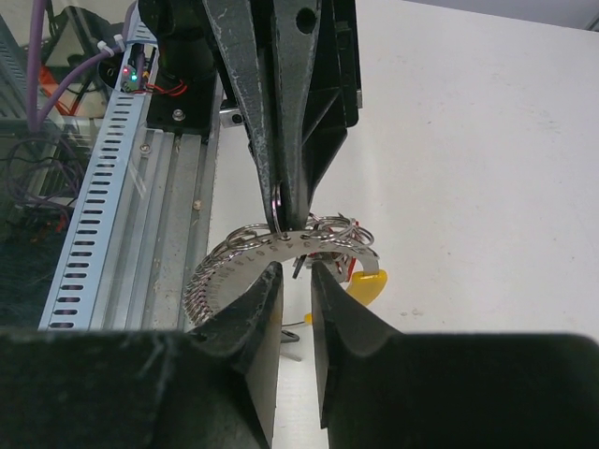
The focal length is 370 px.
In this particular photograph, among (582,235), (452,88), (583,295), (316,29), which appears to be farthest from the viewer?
(452,88)

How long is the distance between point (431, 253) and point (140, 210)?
11.94 inches

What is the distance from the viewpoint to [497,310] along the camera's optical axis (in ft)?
1.205

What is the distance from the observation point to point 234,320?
0.086 m

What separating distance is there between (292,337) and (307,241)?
0.637 ft

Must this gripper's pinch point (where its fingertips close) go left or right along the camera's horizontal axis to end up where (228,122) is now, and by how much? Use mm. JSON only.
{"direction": "left", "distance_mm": 40}

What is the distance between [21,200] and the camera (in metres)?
0.823

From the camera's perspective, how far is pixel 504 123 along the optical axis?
0.513m

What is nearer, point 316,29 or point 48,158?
point 316,29

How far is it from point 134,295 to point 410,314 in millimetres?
255

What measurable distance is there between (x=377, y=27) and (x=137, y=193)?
45.5cm

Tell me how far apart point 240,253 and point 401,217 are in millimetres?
286

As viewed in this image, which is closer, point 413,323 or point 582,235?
point 413,323

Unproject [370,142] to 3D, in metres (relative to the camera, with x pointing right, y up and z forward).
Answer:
(0.086, 0.105, 0.451)

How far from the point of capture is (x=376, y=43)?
55.5 centimetres

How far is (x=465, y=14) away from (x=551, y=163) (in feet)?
1.090

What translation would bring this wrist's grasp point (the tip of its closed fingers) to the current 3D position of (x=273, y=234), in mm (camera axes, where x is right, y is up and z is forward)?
(-10, 15, 0)

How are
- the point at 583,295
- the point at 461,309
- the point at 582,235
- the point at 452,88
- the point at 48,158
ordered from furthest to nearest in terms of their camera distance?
the point at 48,158 → the point at 452,88 → the point at 582,235 → the point at 583,295 → the point at 461,309

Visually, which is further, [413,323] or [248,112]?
[413,323]

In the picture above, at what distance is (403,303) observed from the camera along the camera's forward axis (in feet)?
1.163

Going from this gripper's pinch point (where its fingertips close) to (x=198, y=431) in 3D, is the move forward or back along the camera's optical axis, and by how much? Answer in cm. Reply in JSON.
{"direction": "back", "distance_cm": 10.7}

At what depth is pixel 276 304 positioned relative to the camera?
108mm

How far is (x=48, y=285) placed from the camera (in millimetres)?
312

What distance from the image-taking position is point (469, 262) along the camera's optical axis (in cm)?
39.0

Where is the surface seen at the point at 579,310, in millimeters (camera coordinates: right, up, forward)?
(297, -88, 383)

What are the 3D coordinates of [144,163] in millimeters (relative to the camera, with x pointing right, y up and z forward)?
(-167, 68, 388)

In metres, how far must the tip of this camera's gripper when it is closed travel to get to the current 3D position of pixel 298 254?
0.008
